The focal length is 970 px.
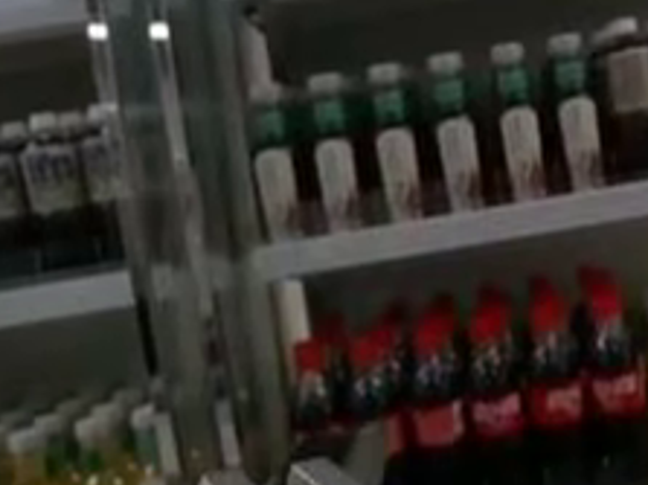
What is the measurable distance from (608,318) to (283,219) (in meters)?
0.403

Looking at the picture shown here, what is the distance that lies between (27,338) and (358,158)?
0.640 metres

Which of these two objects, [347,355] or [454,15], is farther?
[454,15]

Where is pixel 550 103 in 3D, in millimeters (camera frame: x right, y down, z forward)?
(275, -171, 1150)

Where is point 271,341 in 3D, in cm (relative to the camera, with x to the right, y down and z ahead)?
(-5.5, 11.6, 118.3)

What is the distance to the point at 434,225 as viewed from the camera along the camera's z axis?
111.8 centimetres

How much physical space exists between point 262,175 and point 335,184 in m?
0.084

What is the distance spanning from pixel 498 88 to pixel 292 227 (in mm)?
299

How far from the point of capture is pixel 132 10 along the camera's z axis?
1084mm

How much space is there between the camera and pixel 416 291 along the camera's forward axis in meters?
1.446

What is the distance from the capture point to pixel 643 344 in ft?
3.799

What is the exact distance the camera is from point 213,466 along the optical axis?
3.542ft

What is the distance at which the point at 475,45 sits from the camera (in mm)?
1451

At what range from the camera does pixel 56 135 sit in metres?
1.264

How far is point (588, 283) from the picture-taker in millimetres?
1251

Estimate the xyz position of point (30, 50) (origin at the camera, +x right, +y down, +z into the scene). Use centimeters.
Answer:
(-36.4, -24.7, 135.5)

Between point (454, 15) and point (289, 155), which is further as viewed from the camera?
point (454, 15)

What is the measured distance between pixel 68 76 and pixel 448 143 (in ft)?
2.006

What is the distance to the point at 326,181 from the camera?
1187mm

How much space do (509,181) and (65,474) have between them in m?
0.632
